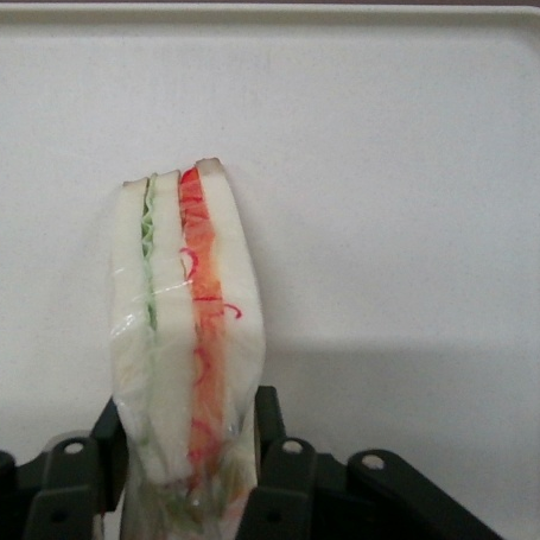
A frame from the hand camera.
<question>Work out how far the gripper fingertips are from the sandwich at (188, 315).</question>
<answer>About 1.8 inches.</answer>
